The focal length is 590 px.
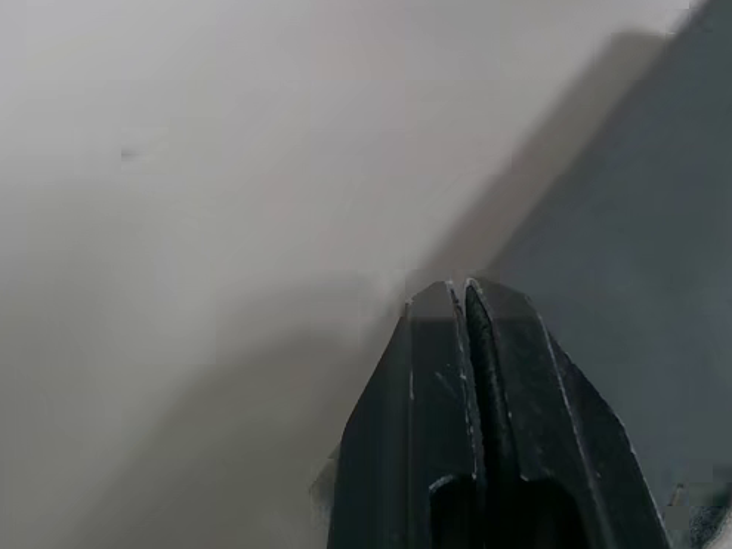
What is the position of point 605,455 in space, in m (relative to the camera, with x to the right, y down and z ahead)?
(0.025, 0.019, 0.060)

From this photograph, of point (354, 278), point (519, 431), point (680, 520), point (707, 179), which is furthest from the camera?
point (354, 278)

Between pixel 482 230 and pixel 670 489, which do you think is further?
pixel 482 230

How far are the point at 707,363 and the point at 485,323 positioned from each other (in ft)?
0.14

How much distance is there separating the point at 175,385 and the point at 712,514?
0.334ft

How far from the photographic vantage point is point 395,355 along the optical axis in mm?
73

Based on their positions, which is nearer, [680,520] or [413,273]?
[680,520]

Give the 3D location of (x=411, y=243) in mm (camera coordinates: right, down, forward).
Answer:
(11, -7, 139)

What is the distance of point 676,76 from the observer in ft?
0.39

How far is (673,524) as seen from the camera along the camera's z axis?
0.08 metres

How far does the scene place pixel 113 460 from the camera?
12.2 cm

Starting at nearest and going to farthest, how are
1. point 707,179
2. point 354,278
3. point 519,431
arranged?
point 519,431 < point 707,179 < point 354,278

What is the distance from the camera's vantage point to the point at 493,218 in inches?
5.58

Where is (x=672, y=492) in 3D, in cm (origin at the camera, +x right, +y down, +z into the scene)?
(4.6, 3.3, 8.4)

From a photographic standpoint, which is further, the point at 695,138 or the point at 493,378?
the point at 695,138

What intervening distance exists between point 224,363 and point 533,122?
0.321 feet

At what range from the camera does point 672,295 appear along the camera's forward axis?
0.323 ft

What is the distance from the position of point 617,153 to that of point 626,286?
0.099 ft

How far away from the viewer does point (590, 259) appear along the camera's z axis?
0.342ft

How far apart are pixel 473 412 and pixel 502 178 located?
9.2 cm

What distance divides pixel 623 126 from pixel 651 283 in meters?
0.04

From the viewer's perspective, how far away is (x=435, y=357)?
70 millimetres

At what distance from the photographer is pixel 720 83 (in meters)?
0.12
